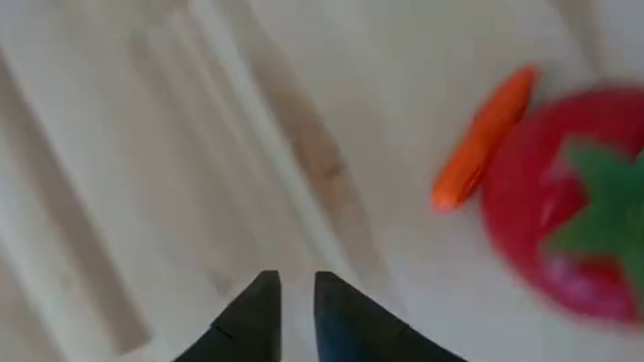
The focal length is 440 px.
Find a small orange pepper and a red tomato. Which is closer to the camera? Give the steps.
Small orange pepper: pixel (498, 115), depth ≈ 14.5 cm
Red tomato: pixel (534, 196), depth ≈ 11.4 cm
Depths: 11.4 < 14.5
Closer to the camera: red tomato
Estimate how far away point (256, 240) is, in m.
0.17
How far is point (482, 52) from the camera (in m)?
0.15
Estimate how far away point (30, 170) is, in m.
0.18
